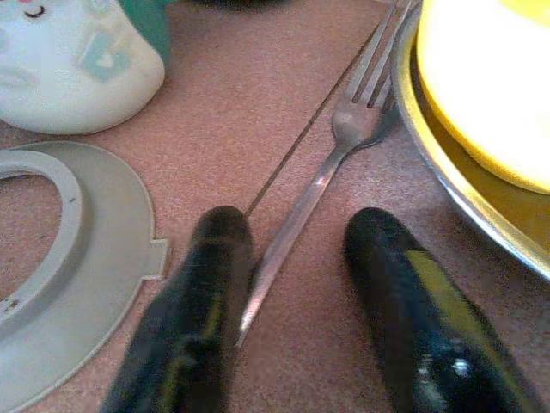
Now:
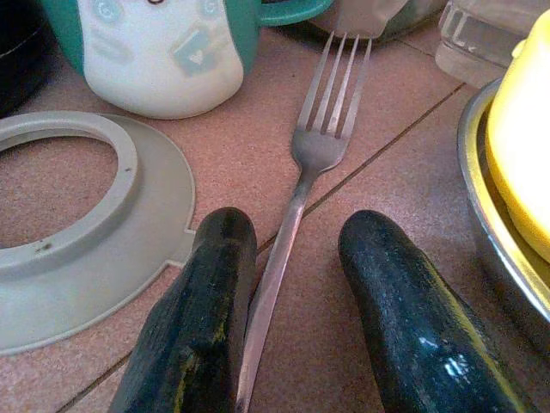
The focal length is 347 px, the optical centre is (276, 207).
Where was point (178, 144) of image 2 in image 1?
[119, 153]
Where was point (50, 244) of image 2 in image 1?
[17, 300]
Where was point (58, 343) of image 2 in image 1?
[59, 389]
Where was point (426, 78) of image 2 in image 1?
[353, 12]
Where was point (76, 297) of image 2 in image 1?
[62, 340]
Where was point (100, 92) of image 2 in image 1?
[17, 123]
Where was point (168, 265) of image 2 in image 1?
[144, 281]
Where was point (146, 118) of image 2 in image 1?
[77, 135]
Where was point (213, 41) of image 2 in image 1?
[117, 39]
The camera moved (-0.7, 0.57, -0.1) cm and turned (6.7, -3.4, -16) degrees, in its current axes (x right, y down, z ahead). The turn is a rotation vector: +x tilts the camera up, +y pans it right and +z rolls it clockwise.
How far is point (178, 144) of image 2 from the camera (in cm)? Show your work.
In image 1: (119, 153)
Lens distortion: small
With the camera's turn undone = (119, 153) rotated by (-6.7, 3.4, 16) degrees = (160, 158)
Parallax in x = 160 - 178 = -18 px
Pixels from centre = 160 - 276 = -116 px
Depth = (focal length * move right - pixels from centre * move ahead) / parallax = (347 * (-0.7) - (-116) * (-0.1)) / (-18) = (-242.9 - 11.6) / (-18) = -254.5 / (-18) = 14.1 cm
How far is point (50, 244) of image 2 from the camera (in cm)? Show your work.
In image 1: (17, 300)
Lens distortion: small
With the camera's turn undone = (17, 300) rotated by (-6.7, 3.4, 16) degrees = (21, 267)
Parallax in x = 21 - 50 = -29 px
Pixels from centre = 21 - 276 = -255 px
Depth = (focal length * move right - pixels from centre * move ahead) / parallax = (347 * (-0.7) - (-255) * (-0.1)) / (-29) = (-242.9 - 25.5) / (-29) = -268.4 / (-29) = 9.3 cm
